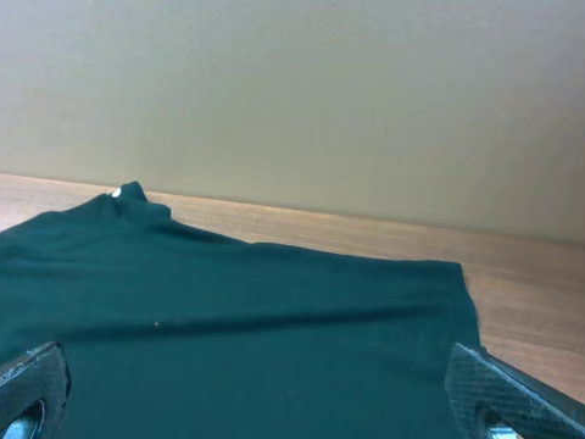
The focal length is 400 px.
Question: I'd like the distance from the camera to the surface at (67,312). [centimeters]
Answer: 36.5 cm

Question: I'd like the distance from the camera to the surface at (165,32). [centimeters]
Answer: 52.7 cm

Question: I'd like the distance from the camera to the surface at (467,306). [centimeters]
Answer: 42.9 cm

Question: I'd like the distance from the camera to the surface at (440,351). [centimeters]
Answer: 37.1 cm

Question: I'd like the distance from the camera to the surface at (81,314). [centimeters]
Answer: 36.4 cm

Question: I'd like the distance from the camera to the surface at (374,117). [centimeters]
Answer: 54.8 cm

